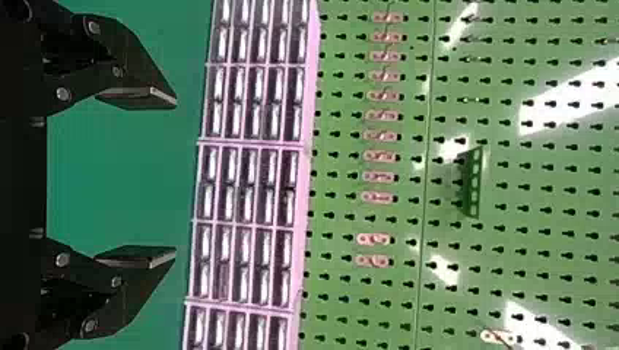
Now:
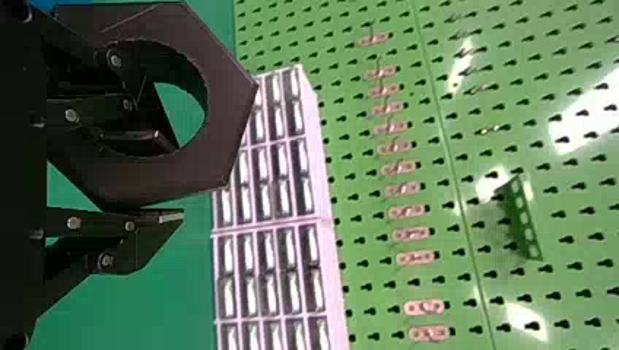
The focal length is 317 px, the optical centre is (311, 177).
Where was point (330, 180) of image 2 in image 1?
[317, 113]
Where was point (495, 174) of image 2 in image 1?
[463, 140]
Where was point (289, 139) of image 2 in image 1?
[289, 65]
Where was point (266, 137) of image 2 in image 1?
[266, 59]
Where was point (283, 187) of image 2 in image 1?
[275, 111]
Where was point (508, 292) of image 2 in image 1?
[443, 239]
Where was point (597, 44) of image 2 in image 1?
[587, 41]
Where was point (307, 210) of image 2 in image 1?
[293, 137]
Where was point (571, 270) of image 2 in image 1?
[496, 230]
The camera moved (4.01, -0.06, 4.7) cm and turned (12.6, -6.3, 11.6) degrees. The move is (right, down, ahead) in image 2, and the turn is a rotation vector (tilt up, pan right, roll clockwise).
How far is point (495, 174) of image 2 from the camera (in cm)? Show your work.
In image 1: (463, 140)
Lens distortion: small
Corrected for the turn = (463, 140) rotated by (-12.6, 6.3, -11.6) degrees = (502, 174)
Shift in x = 502 - 495 = 7 px, too small to triangulate
Depth ≈ 66.8 cm
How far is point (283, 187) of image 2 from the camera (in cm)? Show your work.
In image 1: (275, 111)
Lens distortion: small
Corrected for the turn = (275, 111) rotated by (-12.6, 6.3, -11.6) degrees = (305, 186)
Shift in x = 305 - 283 = 22 px
Pixels from centre = 305 - 311 = -6 px
Depth = (focal length × move right - pixels from centre × move ahead) / shift = (317 × 4.01 - (-6) × 4.7) / 22 = (1271.17 - (-28.2)) / 22 = 1299.37 / 22 = 59.1 cm
